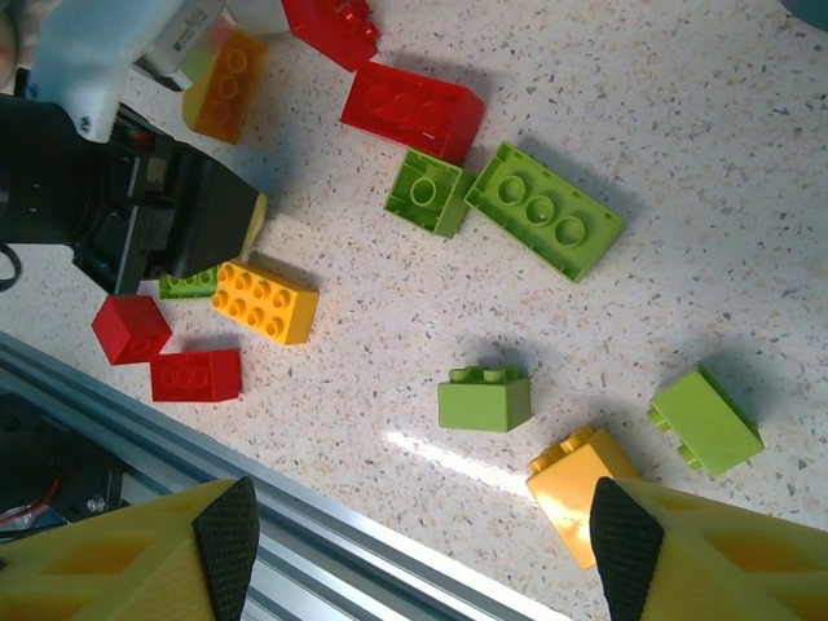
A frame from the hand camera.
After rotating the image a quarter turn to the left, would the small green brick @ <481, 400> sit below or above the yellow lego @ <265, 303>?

Above.

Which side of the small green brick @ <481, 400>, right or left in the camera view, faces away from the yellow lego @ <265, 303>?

Right.

